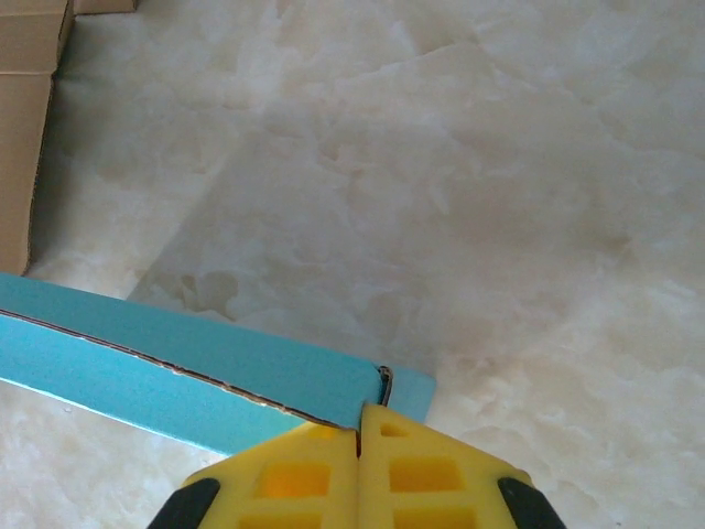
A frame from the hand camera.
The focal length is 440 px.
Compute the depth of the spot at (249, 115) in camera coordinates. Around 0.266 meters.
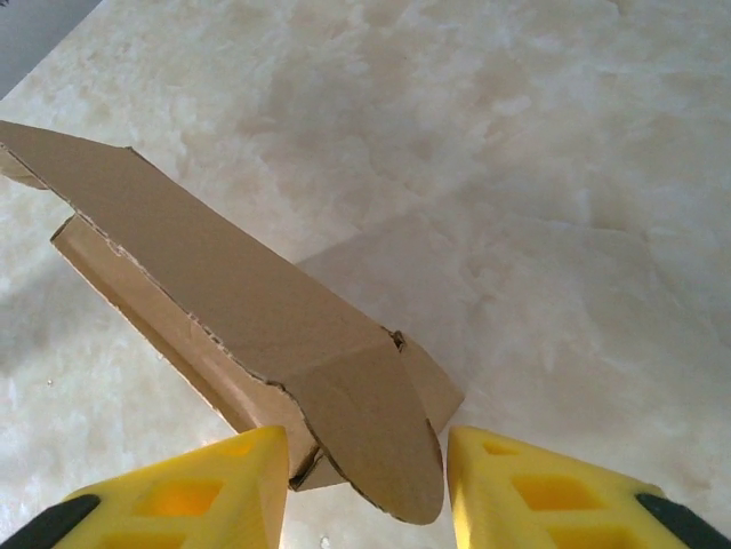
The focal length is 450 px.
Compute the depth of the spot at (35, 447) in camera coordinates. Around 0.340 meters.
